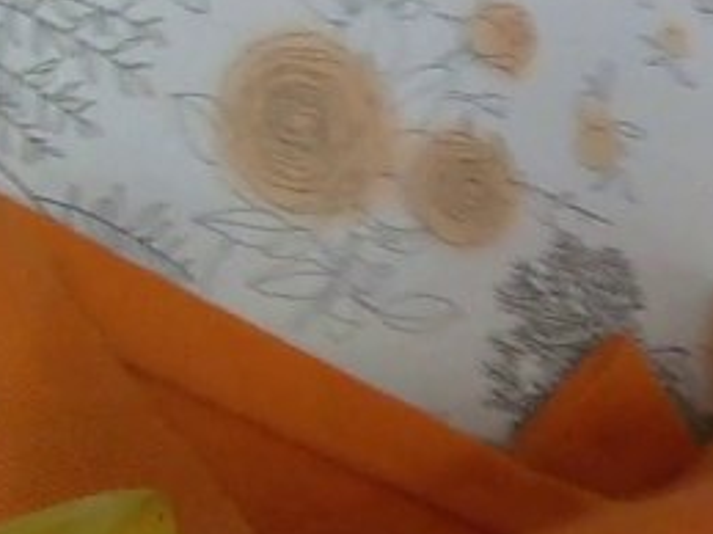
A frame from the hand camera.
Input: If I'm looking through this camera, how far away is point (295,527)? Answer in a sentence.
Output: It's roughly 21.9 cm from the lens.
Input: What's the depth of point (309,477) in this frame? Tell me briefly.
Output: Depth: 22.3 cm.
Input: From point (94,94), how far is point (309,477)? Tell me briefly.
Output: Roughly 8.5 cm.
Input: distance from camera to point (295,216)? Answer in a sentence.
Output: The depth is 23.1 cm.
